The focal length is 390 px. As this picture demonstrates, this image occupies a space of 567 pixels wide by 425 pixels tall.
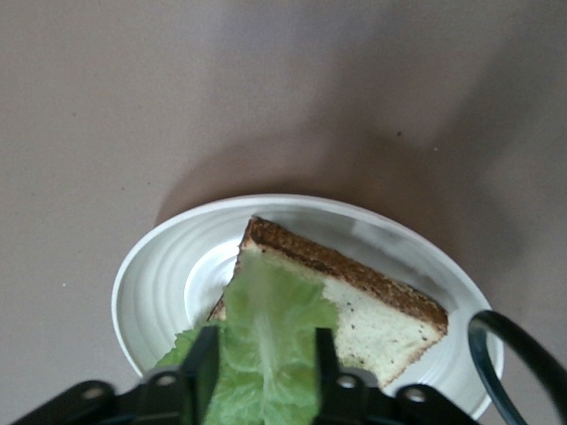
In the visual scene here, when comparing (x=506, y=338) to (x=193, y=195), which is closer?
(x=506, y=338)

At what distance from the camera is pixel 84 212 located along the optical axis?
210mm

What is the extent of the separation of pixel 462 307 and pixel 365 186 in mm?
70

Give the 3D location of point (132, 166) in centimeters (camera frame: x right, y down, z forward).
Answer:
(-7.3, -2.2, 18.8)

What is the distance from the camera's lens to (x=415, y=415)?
3.91 inches

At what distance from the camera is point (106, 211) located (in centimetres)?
20.7

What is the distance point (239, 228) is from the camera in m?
0.184

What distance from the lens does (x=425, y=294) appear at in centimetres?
17.8

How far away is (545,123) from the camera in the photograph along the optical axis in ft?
0.461

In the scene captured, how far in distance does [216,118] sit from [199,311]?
0.354 feet

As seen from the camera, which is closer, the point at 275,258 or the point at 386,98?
the point at 386,98

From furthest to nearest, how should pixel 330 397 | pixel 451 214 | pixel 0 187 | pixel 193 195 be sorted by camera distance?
pixel 0 187 → pixel 193 195 → pixel 451 214 → pixel 330 397

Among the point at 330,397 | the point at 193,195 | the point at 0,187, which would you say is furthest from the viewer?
the point at 0,187

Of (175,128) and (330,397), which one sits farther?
(175,128)

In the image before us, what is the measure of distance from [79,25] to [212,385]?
152mm

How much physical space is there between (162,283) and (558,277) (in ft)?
0.632

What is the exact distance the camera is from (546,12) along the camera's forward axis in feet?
0.403

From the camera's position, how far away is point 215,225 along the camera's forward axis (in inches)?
7.11

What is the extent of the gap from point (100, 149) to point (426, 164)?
0.149 m

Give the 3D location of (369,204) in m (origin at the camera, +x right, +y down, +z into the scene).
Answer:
(0.039, -0.004, 0.174)

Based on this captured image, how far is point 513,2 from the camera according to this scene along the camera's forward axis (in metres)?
0.123

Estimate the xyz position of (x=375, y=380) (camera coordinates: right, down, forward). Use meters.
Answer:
(0.031, 0.057, 0.131)

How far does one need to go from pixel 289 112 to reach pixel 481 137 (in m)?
0.076
